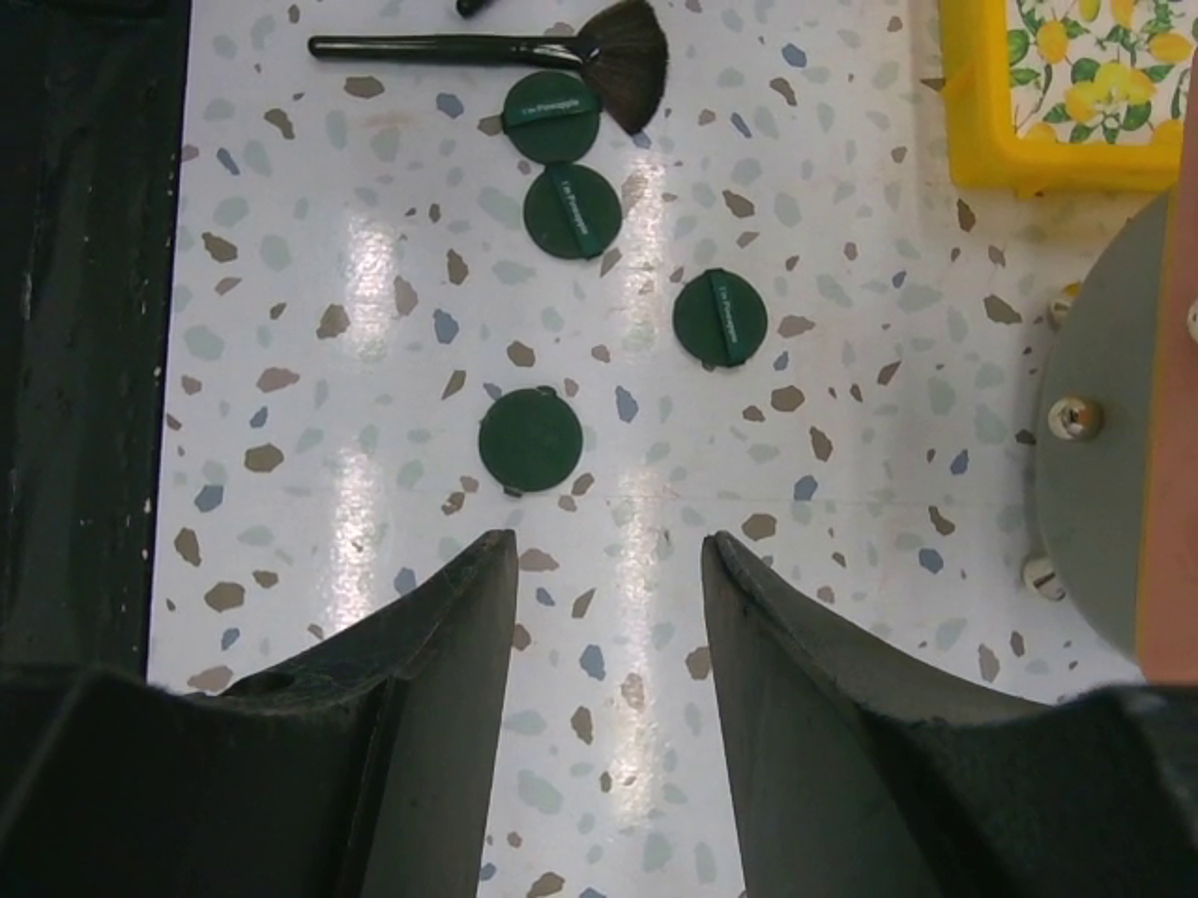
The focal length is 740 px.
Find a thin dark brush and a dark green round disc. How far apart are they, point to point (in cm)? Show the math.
Thin dark brush: at (626, 73), depth ≈ 39.5 cm
Dark green round disc: at (530, 434), depth ≈ 38.0 cm
Difference in the image plane ≈ 20.2 cm
Depth difference = 39.5 - 38.0 = 1.5 cm
Distance = sqrt(difference in the image plane^2 + depth difference^2) = sqrt(20.2^2 + 1.5^2) = 20.3 cm
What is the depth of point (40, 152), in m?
0.365
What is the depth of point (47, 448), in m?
0.355
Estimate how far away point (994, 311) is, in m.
0.419
